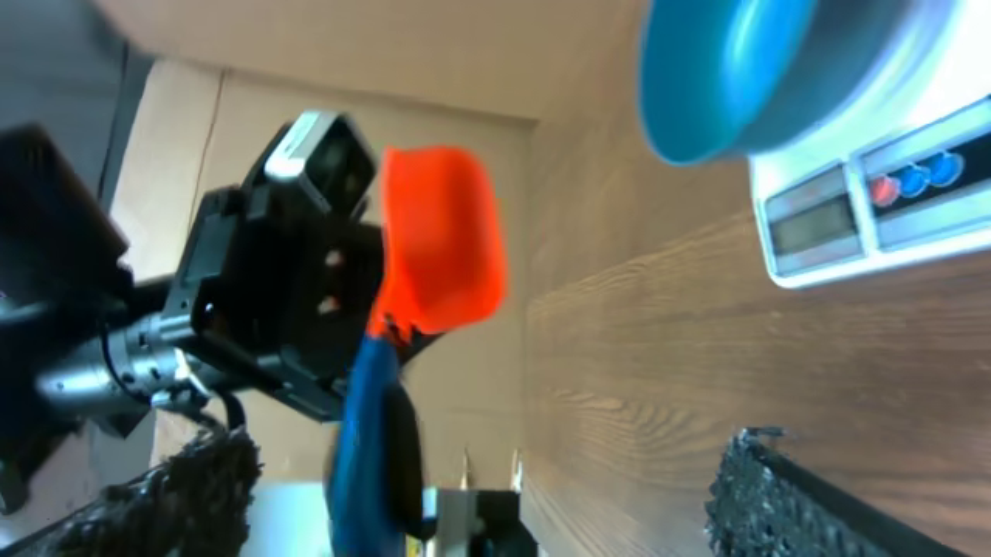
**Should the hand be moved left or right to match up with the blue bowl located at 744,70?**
My answer: right.

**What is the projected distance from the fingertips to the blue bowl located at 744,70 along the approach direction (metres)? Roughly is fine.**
0.30 metres or so.

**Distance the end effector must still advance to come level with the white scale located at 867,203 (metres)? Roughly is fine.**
I'd say 0.19 metres.

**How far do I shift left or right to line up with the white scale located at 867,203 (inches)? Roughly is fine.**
Roughly 8 inches to the right for the white scale located at 867,203.

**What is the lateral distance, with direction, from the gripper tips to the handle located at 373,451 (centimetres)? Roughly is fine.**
2 centimetres to the left, more or less.

